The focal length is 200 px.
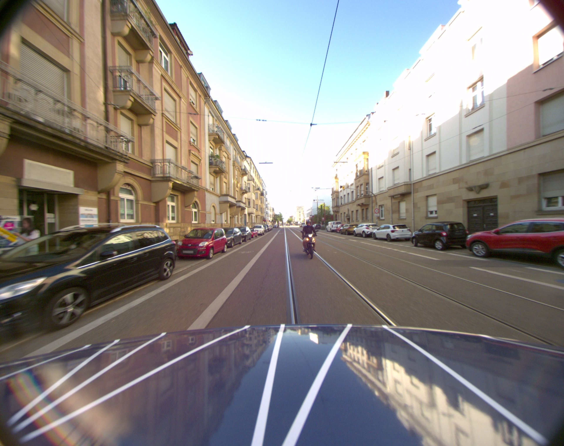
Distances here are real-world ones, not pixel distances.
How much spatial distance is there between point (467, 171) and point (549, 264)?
920 centimetres

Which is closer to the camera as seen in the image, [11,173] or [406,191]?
[11,173]

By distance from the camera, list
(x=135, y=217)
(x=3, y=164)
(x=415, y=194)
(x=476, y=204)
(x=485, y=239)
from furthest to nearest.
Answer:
(x=415, y=194) → (x=476, y=204) → (x=135, y=217) → (x=485, y=239) → (x=3, y=164)

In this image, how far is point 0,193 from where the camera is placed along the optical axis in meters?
5.19

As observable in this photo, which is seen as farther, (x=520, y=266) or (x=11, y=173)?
(x=520, y=266)

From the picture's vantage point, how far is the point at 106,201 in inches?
329

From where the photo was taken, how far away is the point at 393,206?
22.7 m

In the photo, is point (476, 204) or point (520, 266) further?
point (476, 204)

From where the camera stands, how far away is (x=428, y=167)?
675 inches

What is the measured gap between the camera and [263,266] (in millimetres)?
7869

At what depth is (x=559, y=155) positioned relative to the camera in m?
8.84

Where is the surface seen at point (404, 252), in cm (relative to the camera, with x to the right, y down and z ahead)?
(680, 155, 1106)

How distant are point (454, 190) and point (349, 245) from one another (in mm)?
8385

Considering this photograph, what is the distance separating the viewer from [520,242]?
7112 mm

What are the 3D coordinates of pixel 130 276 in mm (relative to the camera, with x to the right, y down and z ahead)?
(-3487, 1163, 4535)

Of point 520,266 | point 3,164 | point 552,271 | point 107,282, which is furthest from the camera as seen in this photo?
point 520,266

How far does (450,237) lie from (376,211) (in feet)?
42.4

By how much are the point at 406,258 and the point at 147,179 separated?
13996 millimetres

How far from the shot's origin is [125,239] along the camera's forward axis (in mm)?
4752

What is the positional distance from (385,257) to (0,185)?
1321 centimetres

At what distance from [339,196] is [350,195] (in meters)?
7.53

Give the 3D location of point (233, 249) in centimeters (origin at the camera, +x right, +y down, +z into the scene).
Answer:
(-360, 177, 1446)

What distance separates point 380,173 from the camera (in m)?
25.3
